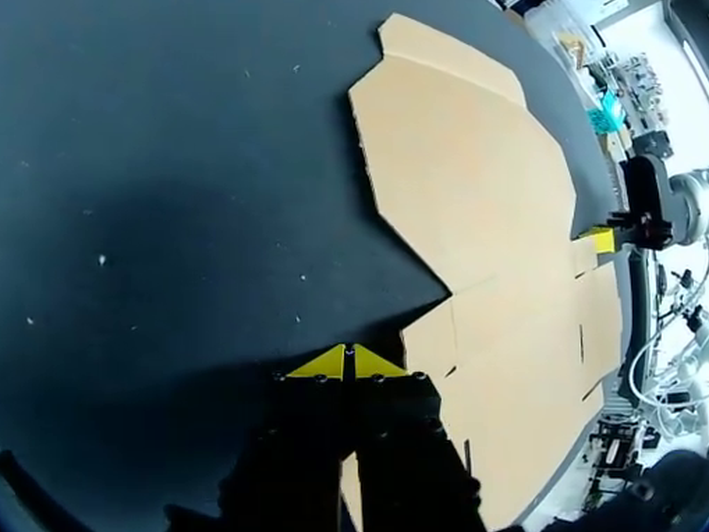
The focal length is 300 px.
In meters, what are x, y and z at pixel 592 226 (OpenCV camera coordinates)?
(0.297, -0.042, 0.276)

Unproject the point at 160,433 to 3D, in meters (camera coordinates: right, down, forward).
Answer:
(-0.064, 0.058, 0.070)

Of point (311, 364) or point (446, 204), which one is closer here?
point (311, 364)

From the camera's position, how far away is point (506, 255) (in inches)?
6.37

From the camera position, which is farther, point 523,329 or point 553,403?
point 553,403

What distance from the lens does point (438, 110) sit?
149mm

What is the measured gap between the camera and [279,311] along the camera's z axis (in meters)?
0.097

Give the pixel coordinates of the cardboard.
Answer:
[489, 222]

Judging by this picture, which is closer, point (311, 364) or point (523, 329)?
point (311, 364)

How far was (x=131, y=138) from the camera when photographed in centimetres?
7.6

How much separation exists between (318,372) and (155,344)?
5.3 cm

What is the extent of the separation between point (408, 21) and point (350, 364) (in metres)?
0.210

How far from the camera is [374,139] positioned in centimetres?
12.1

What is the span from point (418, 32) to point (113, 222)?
20.7cm

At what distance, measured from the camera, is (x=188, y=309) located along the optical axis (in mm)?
82

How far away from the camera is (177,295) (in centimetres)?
8.1

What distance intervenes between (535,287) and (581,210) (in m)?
0.176

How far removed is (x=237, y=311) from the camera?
0.296 feet
